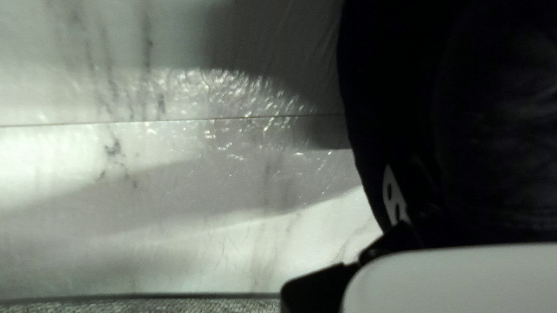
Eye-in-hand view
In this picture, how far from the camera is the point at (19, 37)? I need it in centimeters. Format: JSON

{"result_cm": 10.3}

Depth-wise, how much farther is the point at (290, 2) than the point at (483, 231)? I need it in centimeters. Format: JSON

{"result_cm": 3.3}

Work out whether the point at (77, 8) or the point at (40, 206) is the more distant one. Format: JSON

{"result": "point at (40, 206)"}

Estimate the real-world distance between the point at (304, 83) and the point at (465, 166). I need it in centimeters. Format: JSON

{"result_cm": 8.0}

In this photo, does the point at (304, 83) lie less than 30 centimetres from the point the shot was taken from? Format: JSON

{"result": true}

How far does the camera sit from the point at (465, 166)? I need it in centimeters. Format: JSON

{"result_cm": 9.3}

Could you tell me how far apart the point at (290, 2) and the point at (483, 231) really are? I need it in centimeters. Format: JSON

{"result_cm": 9.0}

